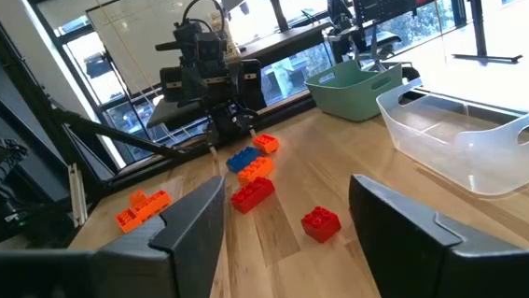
In the camera image, is the red block at 322,226 up or down from the orange oblong block at 259,167?
down
Is my hand over to the left of the red block at 322,226? (Y/N)
Y
Does the hand show up to the right of the orange oblong block at 259,167 in the frame? (Y/N)
Y
To reach the red block at 322,226, which is stationary, would the orange oblong block at 259,167 move closer to the camera or farther from the camera?
closer
